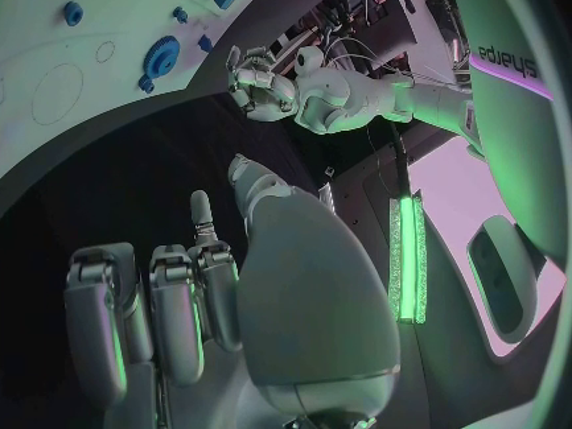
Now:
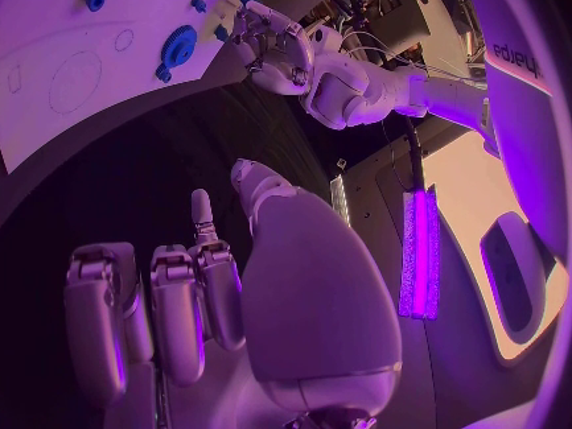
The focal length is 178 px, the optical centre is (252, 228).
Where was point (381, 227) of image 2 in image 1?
[369, 233]
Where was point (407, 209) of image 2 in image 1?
[393, 215]
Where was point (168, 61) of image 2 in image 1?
[150, 72]
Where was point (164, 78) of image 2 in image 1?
[147, 89]
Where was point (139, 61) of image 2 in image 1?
[121, 72]
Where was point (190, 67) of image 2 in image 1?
[174, 78]
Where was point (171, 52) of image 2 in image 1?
[153, 62]
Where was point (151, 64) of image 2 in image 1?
[133, 74]
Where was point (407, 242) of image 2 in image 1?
[394, 247]
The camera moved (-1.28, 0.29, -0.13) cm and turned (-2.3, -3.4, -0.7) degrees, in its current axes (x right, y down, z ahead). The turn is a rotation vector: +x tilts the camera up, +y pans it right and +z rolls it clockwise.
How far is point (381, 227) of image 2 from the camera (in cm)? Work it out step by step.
In image 1: (369, 233)
Lens distortion: too large to triangulate
Depth by eye: about 161.2 cm
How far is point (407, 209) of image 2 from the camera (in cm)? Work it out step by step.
In image 1: (393, 215)
Lens distortion: too large to triangulate
Depth by eye: about 49.5 cm
